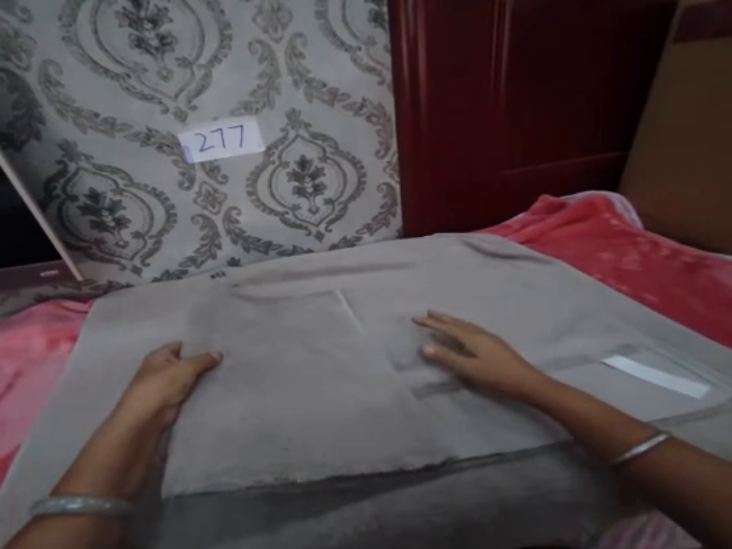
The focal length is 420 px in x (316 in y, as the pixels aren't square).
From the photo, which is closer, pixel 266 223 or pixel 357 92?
pixel 357 92

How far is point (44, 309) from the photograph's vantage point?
671 mm

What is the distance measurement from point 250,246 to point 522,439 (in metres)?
0.580

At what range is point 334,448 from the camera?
370 mm

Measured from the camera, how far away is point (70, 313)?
66.1 centimetres

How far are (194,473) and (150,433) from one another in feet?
0.172

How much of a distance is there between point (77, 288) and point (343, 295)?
494 mm

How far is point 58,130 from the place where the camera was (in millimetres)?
560

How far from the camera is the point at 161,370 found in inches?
14.14

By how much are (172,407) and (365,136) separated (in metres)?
0.621

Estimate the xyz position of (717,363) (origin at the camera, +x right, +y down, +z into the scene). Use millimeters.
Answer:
(377, 125, 520)

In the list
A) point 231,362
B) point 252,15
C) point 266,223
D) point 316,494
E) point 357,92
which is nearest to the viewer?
point 316,494

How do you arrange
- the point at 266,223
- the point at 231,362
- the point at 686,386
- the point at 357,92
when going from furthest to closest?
the point at 266,223, the point at 357,92, the point at 686,386, the point at 231,362

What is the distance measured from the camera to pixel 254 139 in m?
0.666

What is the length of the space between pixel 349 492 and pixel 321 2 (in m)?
0.786

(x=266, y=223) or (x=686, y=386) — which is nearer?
(x=686, y=386)

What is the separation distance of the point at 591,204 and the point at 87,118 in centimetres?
92.1

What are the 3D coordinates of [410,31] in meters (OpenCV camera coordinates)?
(0.063, -0.481, 0.635)

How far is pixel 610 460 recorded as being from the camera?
35.5 centimetres

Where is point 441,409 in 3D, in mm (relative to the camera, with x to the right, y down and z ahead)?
(72, 178, 446)

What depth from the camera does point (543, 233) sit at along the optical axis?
84.4cm

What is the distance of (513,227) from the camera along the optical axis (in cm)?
86.7
